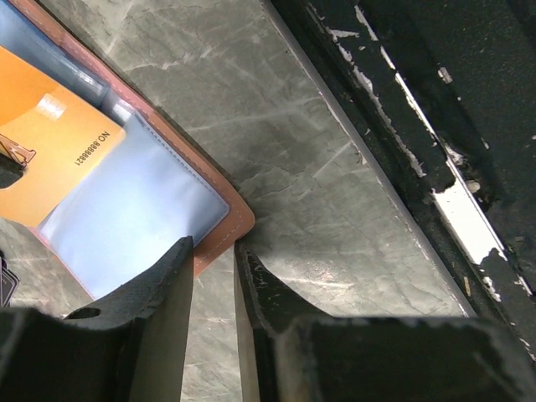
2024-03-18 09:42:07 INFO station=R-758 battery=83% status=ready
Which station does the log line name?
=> The log line names station R-758.
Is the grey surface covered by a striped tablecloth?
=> No, the grey surface is bare, with a marbled, stone-like look.
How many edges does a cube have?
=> Twelve edges
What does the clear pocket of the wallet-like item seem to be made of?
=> It seems to be made of clear, flexible plastic.
how far is the orange credit card @ (x=34, y=142) in front of gripper along the direction its pointing
Measure in cm. No need to be exact. Spell it out.
=> Three centimetres
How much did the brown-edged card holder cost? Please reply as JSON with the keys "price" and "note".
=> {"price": null, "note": "The photo doesn't show what the card holder cost, so I can't tell."}
to reach the orange credit card @ (x=34, y=142) do the jaws go right? Yes or no?
=> No
